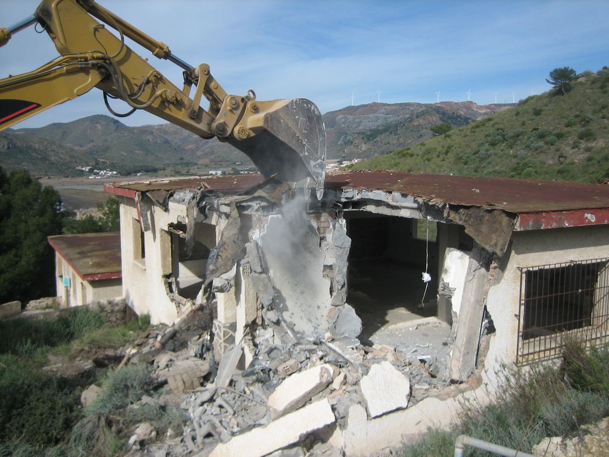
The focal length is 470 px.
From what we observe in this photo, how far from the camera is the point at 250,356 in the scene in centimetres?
678

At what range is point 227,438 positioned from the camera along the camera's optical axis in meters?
5.32

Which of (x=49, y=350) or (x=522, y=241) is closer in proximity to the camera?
(x=522, y=241)

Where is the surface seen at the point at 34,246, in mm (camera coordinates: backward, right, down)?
(-22250, -12873, 837)

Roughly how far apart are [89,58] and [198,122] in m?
1.36

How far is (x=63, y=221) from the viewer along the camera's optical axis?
27.5 metres

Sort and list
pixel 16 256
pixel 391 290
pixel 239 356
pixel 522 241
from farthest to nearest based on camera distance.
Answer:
pixel 16 256
pixel 391 290
pixel 239 356
pixel 522 241

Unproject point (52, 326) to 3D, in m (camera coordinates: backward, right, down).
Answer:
(-12.11, -6.54, 2.56)

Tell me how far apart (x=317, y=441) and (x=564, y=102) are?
3697 centimetres

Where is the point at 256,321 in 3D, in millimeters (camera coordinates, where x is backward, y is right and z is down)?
(-6918, -710, 1381)

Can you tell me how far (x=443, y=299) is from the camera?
834 centimetres

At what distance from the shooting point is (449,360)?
19.2 ft

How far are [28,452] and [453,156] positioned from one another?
32463 millimetres

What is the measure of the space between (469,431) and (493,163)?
28.0 meters

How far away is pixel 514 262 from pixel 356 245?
8213mm

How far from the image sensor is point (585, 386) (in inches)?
216

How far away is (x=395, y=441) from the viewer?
17.8 feet

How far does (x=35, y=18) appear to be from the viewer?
483 centimetres

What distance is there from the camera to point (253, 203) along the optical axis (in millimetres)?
6422

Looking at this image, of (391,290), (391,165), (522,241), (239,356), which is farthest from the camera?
(391,165)

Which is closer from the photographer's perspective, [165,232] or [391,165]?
[165,232]

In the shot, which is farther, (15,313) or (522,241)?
(15,313)

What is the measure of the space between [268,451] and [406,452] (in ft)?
4.84
